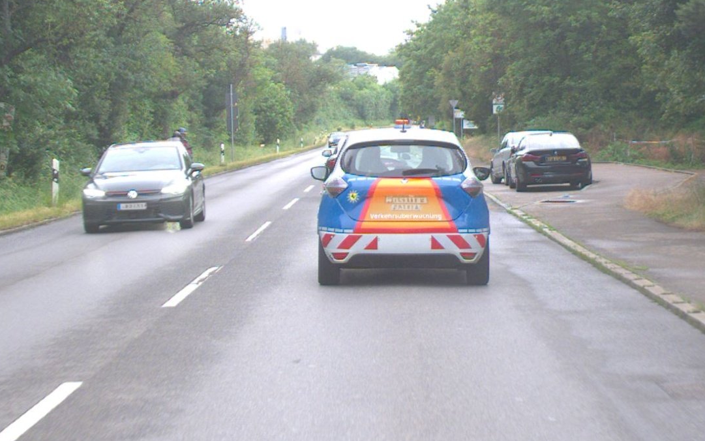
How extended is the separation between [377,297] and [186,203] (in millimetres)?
16590

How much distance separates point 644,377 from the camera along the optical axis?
14.3m

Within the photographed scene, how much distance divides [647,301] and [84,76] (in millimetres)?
35548

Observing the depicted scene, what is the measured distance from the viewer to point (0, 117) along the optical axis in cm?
5376

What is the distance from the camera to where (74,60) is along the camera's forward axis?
56.4 metres

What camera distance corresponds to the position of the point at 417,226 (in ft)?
68.7

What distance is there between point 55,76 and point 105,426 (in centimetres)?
4296

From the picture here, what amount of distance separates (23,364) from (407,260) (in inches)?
263

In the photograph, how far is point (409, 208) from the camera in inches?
827

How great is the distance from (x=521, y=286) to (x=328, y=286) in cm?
190

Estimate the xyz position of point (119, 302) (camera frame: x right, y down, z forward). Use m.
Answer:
(-2.12, 0.74, 20.34)

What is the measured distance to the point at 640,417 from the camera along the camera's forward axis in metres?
12.1

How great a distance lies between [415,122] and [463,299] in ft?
9.00

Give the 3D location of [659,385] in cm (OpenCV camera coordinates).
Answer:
(186, 100, 1358)

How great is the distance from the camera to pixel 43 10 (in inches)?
2170

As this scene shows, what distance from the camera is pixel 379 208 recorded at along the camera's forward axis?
2084 centimetres

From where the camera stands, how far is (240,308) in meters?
18.9

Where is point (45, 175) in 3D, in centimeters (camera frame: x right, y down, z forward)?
(-755, -110, 5504)
